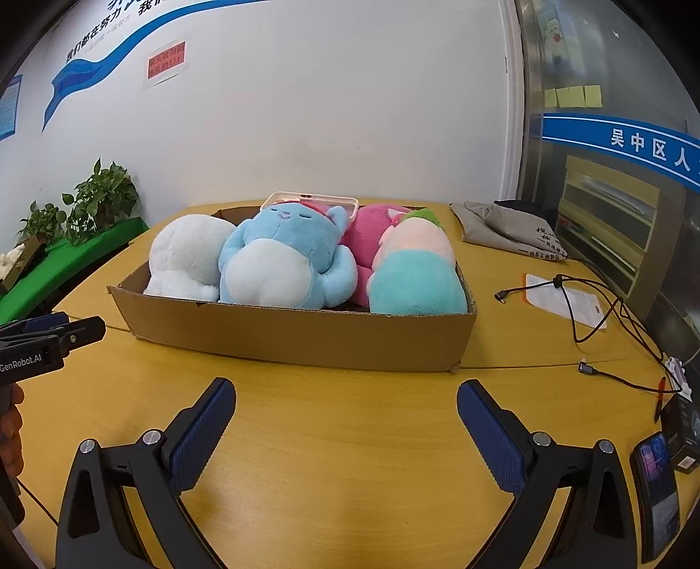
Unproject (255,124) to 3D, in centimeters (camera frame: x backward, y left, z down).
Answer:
(-79.0, 33.3, -64.0)

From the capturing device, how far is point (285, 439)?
0.210m

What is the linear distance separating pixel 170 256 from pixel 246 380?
0.190 m

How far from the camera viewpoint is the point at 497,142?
2.463 ft

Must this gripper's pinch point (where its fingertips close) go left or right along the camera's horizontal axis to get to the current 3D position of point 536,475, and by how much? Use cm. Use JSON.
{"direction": "right", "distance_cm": 5.0}

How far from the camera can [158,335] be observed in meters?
0.282

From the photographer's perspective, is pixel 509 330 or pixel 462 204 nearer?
pixel 509 330

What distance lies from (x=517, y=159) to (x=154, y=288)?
113.7 centimetres

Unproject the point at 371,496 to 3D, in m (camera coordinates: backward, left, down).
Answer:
(-0.169, -0.019, 0.151)

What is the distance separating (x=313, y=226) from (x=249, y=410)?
0.694 feet

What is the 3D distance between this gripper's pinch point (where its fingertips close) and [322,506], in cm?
12.6

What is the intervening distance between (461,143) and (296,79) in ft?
2.041

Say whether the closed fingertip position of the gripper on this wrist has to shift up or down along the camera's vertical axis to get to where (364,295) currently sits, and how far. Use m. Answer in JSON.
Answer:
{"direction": "up", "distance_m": 0.042}

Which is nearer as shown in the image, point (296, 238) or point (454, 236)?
point (296, 238)

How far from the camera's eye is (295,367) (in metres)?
0.283

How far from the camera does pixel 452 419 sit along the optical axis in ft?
0.743

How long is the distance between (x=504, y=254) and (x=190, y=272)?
2.043 feet

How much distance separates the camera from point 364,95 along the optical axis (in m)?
0.720

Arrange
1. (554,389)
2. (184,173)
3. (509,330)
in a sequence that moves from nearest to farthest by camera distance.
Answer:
1. (554,389)
2. (509,330)
3. (184,173)

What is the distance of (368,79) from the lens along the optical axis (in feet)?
2.235

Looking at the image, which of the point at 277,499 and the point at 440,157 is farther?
the point at 440,157

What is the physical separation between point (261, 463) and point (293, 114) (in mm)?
986

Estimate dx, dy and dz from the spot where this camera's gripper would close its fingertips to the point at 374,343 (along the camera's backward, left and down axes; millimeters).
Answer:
(-121, -24, 4)

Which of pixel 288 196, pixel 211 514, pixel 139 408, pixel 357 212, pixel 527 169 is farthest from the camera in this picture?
pixel 527 169

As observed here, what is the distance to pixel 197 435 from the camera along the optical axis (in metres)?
0.070

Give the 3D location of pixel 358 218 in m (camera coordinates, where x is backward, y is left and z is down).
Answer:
(-0.377, -0.017, -0.118)

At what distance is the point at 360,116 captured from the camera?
765 mm
